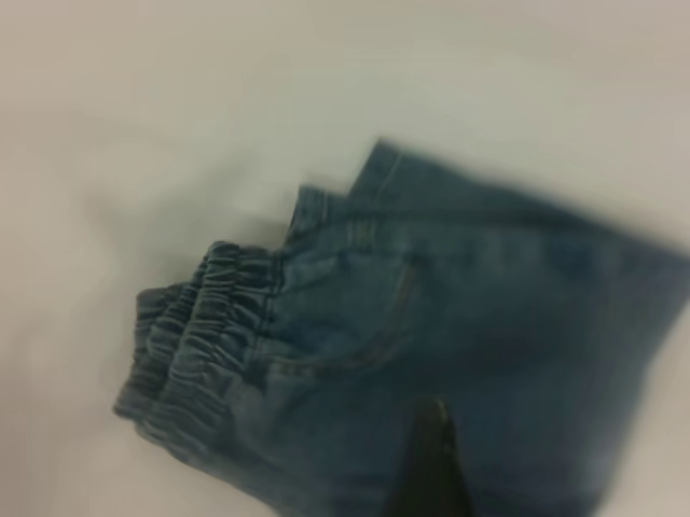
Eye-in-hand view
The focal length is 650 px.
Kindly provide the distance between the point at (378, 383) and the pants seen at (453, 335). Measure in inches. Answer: 2.1
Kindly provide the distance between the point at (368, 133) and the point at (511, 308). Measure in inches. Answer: 5.6
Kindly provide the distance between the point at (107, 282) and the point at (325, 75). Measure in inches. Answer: 7.6
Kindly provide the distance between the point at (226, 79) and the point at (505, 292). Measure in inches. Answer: 8.7
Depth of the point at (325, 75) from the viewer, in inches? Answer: 16.6
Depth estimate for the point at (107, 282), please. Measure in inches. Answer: 16.6
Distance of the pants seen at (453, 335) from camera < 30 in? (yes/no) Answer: Yes
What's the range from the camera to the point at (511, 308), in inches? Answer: 15.5
